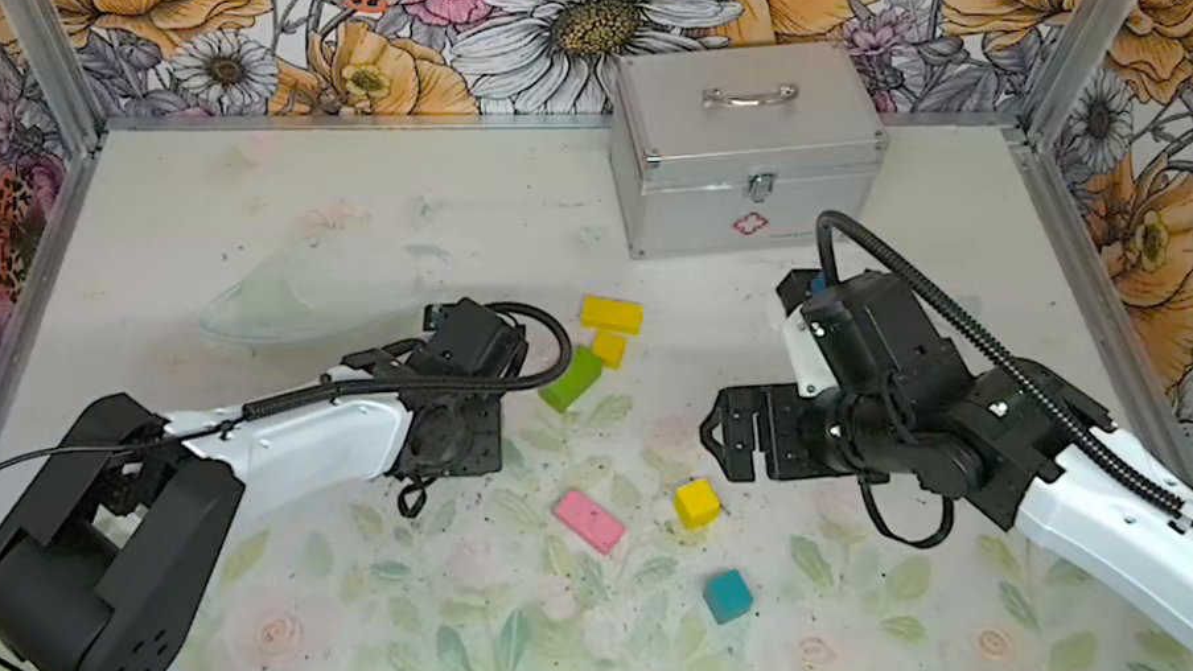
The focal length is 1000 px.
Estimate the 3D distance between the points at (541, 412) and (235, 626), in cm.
33.1
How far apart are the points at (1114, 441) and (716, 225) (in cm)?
57.3
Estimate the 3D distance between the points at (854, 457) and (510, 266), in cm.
51.3
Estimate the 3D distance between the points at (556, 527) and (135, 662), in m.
0.49
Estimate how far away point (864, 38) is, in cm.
118.9
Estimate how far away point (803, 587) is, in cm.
87.8
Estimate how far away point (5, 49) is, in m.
1.10
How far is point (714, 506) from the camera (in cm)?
90.7
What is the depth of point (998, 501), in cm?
53.8
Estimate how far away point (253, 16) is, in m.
1.16
